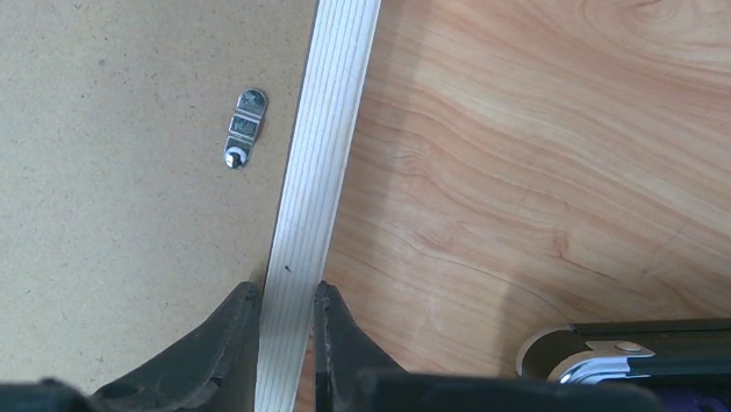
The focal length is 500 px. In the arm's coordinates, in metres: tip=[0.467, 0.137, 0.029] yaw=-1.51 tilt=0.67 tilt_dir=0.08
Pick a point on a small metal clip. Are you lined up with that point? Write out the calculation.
Small metal clip: pixel (251, 105)
Going straight down, the gripper lands at: (279, 297)
Gap right in the image ≈ -0.007 m
Gap up in the image ≈ 0.056 m
Image right, in the arm's axes = (cos(yaw), sin(yaw)) = (cos(-1.51), sin(-1.51)) = (0.061, -0.998)
Image up, in the arm's axes = (-sin(yaw), cos(yaw)) = (0.998, 0.061)
Move = gap right * image right + gap up * image up = -0.007 * (0.061, -0.998) + 0.056 * (0.998, 0.061) = (0.055, 0.010) m
Goal = tip + move = (0.467, 0.137) + (0.055, 0.010) = (0.522, 0.147) m
Length of the move = sqrt(0.055^2 + 0.010^2) = 0.056 m
Lined up (within 0.02 m)? 0.056 >= 0.02, so no
